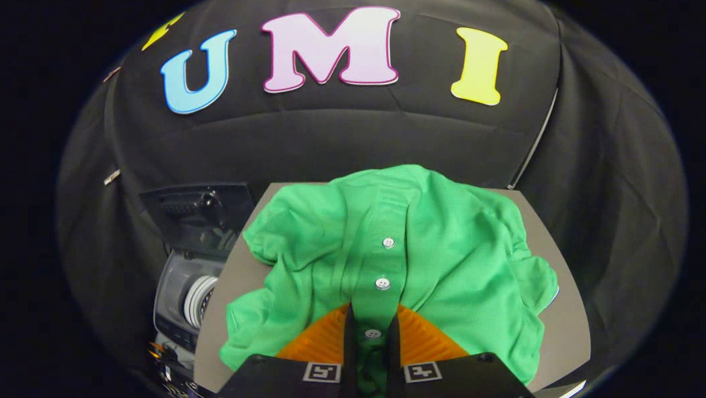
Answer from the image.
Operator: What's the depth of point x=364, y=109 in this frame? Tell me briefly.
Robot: 55.1 cm from the camera.
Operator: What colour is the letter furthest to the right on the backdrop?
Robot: Yellow
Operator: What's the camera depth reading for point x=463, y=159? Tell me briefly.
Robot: Estimated at 63.5 cm.
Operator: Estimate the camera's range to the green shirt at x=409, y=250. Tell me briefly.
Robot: It's about 15.7 cm away.
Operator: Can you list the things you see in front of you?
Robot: I can see a green garment with buttons on a flat board, colourful letters on a black backdrop, an open dark case on the left, and my gripper's orange fingers.
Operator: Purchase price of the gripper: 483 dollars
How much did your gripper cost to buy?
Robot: 483 dollars
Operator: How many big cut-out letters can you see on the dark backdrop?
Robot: Three
